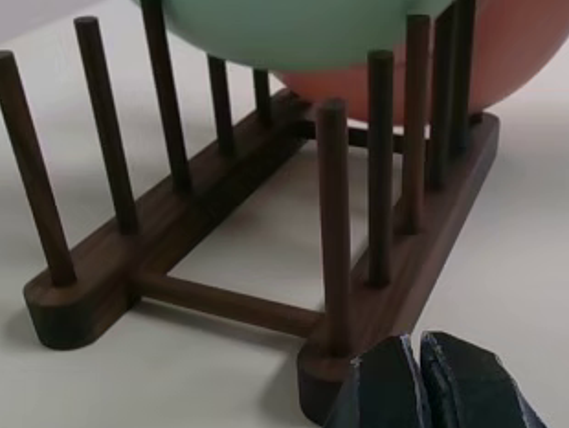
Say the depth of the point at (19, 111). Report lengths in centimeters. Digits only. 23.9
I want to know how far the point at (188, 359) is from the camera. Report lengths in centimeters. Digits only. 24.5
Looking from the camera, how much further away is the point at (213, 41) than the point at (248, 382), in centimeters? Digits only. 6.4
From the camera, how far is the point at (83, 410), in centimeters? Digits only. 22.5
